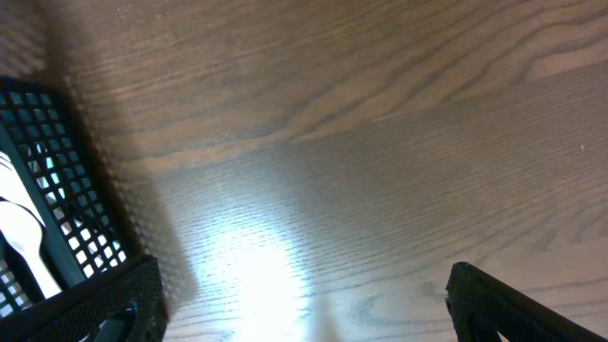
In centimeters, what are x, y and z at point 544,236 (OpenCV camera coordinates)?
(25.3, 6.9, 31.6)

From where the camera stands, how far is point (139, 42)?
26.4 cm

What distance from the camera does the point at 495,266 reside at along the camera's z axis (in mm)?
323

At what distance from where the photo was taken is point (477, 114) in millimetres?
286

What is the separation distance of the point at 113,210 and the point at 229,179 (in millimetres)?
115

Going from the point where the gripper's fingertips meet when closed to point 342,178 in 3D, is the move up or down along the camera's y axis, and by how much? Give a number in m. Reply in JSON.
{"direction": "up", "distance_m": 0.027}

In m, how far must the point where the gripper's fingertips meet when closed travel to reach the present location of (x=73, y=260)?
0.209

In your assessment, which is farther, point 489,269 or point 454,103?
point 489,269

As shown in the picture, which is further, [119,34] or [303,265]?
[303,265]

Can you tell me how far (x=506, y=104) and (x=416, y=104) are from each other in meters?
0.086

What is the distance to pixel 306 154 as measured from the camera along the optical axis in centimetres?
29.1

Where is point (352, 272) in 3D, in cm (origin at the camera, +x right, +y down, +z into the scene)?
(5.4, 10.7, 32.0)

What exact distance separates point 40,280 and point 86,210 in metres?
0.113

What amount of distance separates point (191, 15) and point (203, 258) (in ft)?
0.747

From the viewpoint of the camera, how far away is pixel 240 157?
0.950 ft

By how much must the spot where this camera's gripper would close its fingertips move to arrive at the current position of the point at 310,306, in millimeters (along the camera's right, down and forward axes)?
(10, 111, 233)

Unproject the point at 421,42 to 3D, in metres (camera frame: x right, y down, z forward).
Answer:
(0.106, -0.113, 0.271)

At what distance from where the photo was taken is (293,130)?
11.23 inches

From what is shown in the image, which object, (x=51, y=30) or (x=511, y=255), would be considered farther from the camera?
(x=511, y=255)

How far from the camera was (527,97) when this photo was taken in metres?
0.284

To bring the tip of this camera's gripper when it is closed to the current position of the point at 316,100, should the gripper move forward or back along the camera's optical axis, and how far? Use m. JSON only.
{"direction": "forward", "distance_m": 0.185}

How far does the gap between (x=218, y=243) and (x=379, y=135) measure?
7.49 inches

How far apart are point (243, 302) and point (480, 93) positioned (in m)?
0.312

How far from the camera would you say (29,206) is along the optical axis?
282mm

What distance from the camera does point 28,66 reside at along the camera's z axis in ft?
0.874
